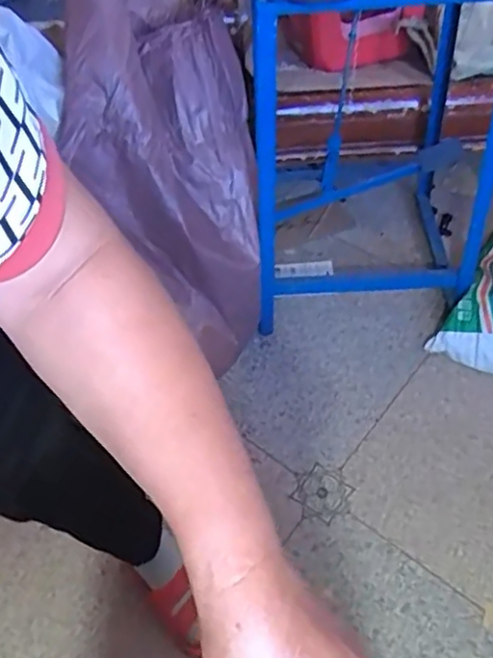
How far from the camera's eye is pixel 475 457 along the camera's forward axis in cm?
117.2

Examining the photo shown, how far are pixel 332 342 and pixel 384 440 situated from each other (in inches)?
10.01

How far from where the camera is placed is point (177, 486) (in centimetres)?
30.3

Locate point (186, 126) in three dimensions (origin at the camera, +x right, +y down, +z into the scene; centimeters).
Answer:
(-11.0, -37.1, 111.2)

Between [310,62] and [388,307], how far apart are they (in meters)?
0.753

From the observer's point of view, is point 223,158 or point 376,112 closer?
point 223,158

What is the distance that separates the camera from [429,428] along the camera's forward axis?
1218 millimetres

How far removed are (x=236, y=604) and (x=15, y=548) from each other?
95.3cm

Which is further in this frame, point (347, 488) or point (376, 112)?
point (376, 112)

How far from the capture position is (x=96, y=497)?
91.1 cm

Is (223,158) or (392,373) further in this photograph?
(392,373)

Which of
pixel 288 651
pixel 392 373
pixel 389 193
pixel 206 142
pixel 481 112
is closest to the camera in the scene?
pixel 288 651

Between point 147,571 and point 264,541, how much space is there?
2.534 feet

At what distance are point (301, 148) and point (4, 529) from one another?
1108mm

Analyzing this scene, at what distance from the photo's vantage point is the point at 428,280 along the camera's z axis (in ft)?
4.287

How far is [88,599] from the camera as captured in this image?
3.498 ft

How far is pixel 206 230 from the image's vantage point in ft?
3.671

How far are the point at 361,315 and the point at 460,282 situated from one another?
22.7 centimetres

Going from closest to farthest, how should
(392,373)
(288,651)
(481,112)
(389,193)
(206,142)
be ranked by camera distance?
(288,651)
(206,142)
(392,373)
(481,112)
(389,193)

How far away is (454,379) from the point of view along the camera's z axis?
4.209 feet

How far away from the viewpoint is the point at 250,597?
288 millimetres

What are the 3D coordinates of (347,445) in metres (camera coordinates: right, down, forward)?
(0.195, 0.224, 1.206)

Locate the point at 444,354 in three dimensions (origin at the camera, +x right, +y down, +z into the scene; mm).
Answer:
(422, 52, 1318)
